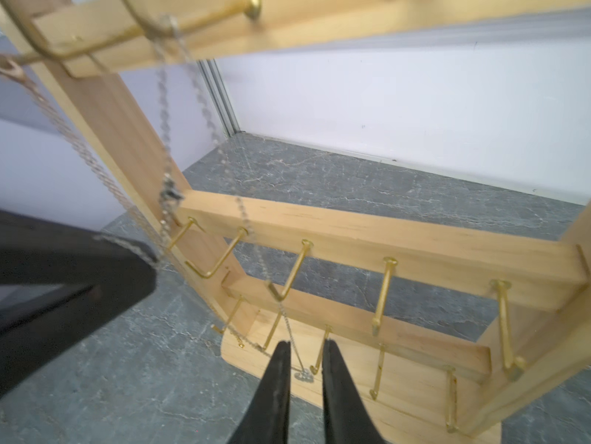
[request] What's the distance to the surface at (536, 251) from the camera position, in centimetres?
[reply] 8.6 centimetres
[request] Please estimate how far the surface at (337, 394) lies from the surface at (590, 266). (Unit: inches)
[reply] 3.5 inches
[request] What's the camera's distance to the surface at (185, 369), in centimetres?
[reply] 27.6 centimetres
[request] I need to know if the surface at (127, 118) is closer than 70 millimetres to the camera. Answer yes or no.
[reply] No
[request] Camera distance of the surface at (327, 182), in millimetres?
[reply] 439 millimetres
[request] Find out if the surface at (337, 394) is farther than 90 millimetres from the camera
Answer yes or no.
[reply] No
